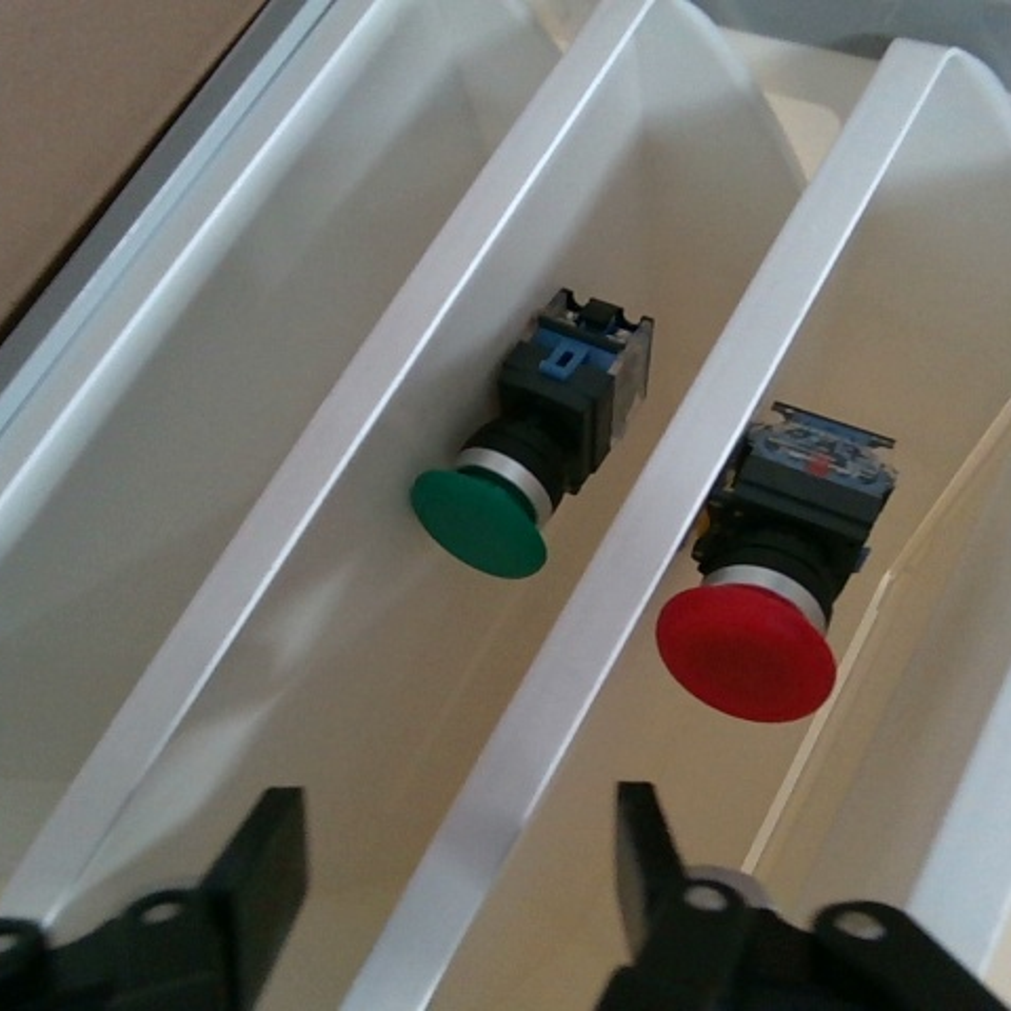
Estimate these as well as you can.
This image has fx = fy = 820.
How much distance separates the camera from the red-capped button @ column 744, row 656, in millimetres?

Roughly 177 millimetres from the viewpoint.

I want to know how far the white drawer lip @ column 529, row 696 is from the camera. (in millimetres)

Estimated at 140 millimetres.

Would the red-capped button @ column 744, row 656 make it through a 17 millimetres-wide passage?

no

